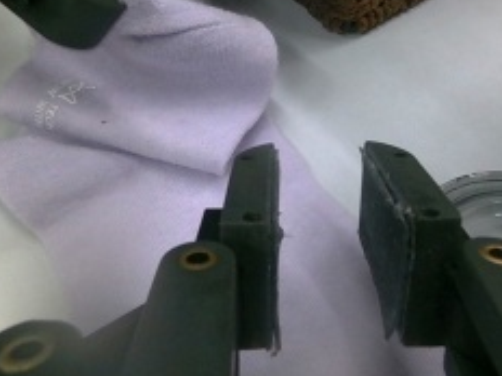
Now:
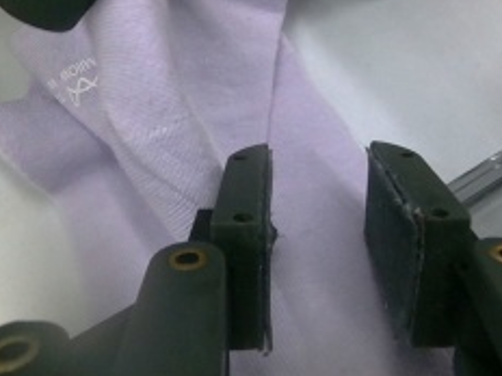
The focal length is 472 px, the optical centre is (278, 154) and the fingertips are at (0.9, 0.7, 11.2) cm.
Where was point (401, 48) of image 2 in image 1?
[358, 91]
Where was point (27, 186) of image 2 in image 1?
[15, 223]
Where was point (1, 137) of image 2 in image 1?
out of view
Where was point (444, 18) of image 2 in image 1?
[397, 63]
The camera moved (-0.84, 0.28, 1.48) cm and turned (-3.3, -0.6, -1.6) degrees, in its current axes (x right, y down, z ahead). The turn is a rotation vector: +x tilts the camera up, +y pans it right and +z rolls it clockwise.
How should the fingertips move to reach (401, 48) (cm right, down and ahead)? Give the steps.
Match in image 1: (358, 91)
Lens distortion: small
With the camera's turn undone = (358, 91) rotated by (3.3, 0.6, 1.6) degrees = (366, 65)
Disparity in x = 366 − 401 = -35 px
Pixels from centre = 366 − 278 = 88 px
Depth = (focal length × move right − pixels from centre × move ahead) ÷ disparity = (472 × (-0.84) − 88 × 1.48) ÷ (-35) = (-396.48 − 130.24) ÷ (-35) = -526.72 ÷ (-35) = 15.0 cm
Right of the camera = (x − centre x) × depth ÷ focal length = (401 − 278) × 15.0 ÷ 472 = 3.9 cm
Down from the camera = (y − centre y) × depth ÷ focal length = (48 − 154) × 15.0 ÷ 472 = -3.4 cm
Offset = (right, down, depth) − fingertips = (3.9, -3.4, 15.0) − (0.9, 0.7, 11.2) = (3.0, -4.1, 3.8) cm
Between the fingers? no
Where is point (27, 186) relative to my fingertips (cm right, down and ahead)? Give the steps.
Match in image 1: (15, 223)
Lens distortion: small
With the camera's turn undone = (15, 223) rotated by (3.3, 0.6, 1.6) degrees = (22, 188)
Disparity in x = 22 − 27 = -5 px, too small to triangulate
Estimated depth ≈ 13.8 cm
Right of the camera = (x − centre x) × depth ÷ focal length = (27 − 278) × 13.8 ÷ 472 = -7.3 cm
Down from the camera = (y − centre y) × depth ÷ focal length = (186 − 154) × 13.8 ÷ 472 = 0.9 cm
Offset = (right, down, depth) − fingertips = (-7.3, 0.9, 13.8) − (0.9, 0.7, 11.2) = (-8.2, 0.2, 2.6) cm
Between the fingers? no
